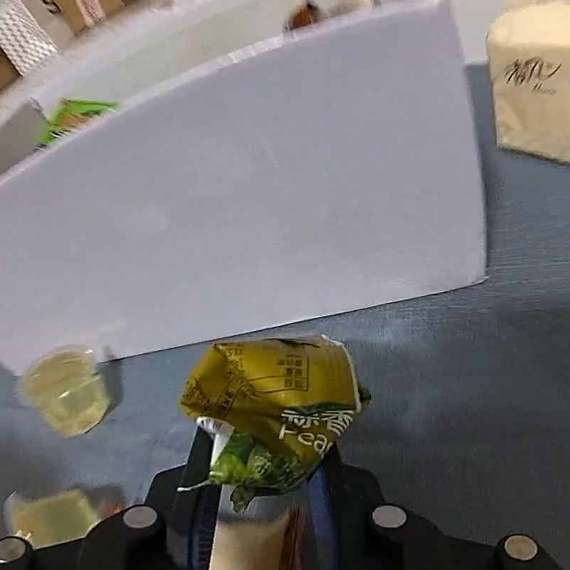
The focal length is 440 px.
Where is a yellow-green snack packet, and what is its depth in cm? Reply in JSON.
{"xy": [273, 402], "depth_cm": 9.3}
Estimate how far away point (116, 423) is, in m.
0.208
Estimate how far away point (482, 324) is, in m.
0.161
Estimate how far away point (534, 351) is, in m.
0.144
